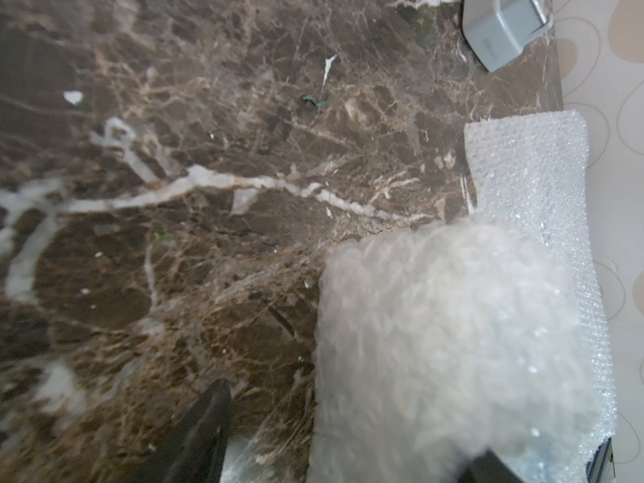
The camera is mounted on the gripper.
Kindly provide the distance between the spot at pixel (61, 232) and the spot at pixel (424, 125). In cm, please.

19 centimetres

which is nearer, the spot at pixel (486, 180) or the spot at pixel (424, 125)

the spot at pixel (424, 125)

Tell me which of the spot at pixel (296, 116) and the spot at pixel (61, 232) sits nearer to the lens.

the spot at pixel (61, 232)

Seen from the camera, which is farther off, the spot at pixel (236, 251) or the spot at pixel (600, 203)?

the spot at pixel (600, 203)

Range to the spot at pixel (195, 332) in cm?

9 centimetres

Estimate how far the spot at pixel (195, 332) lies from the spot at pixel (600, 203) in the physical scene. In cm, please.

56 centimetres

